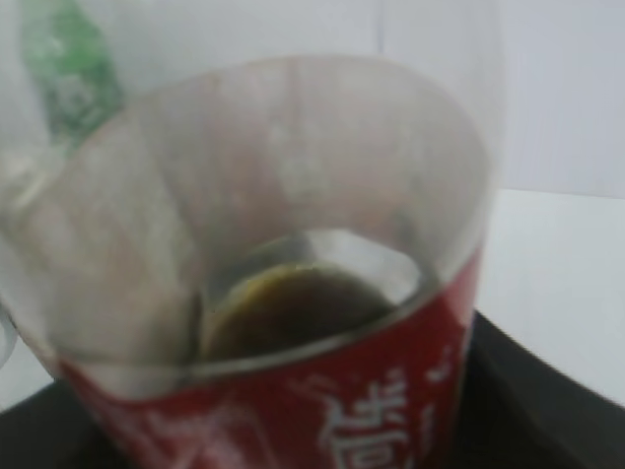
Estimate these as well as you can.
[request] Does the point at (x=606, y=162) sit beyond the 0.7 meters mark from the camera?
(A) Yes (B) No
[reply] B
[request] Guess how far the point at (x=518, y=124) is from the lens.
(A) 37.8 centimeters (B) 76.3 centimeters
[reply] A
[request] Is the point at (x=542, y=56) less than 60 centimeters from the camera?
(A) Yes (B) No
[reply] A
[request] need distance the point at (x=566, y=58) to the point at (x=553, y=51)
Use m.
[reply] 0.011 meters
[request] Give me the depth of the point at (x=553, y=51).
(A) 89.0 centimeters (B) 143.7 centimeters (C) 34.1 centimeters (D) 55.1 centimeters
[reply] C
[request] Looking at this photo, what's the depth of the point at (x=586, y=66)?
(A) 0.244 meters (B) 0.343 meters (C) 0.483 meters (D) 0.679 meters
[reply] B
